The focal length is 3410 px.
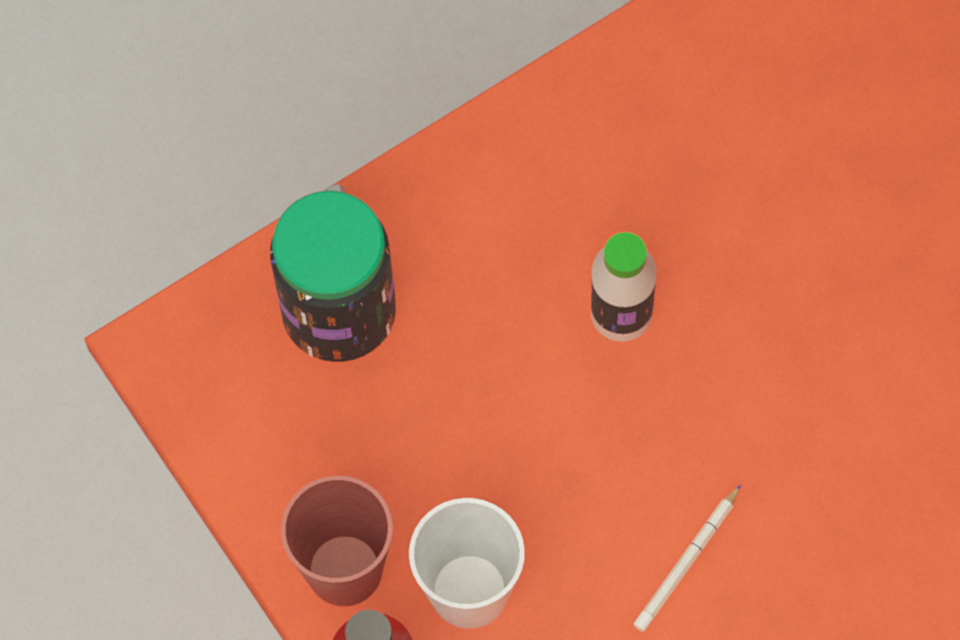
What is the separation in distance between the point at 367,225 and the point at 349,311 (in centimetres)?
6.3

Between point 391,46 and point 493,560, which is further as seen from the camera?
point 391,46

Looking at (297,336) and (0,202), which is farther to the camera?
(0,202)

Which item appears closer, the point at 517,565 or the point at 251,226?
the point at 517,565

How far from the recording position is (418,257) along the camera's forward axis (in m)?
2.520

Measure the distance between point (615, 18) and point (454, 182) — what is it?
0.182 m

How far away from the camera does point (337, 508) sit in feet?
7.864

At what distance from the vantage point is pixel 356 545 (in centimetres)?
243.8

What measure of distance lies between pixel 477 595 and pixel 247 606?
2.210 feet

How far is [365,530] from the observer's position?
2417 millimetres

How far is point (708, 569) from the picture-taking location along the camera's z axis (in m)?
2.431

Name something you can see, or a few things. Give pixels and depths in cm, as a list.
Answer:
- bottle [623,288]: 240.8 cm
- cup [338,538]: 244.0 cm

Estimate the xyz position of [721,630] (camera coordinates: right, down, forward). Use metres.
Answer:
(0.171, 0.220, 2.415)

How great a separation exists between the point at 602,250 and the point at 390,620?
0.326 meters

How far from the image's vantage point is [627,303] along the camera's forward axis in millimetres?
2422

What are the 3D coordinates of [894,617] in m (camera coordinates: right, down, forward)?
(0.294, 0.211, 2.416)

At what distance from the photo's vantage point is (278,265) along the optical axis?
237.4 centimetres

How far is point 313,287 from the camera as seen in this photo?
2366mm
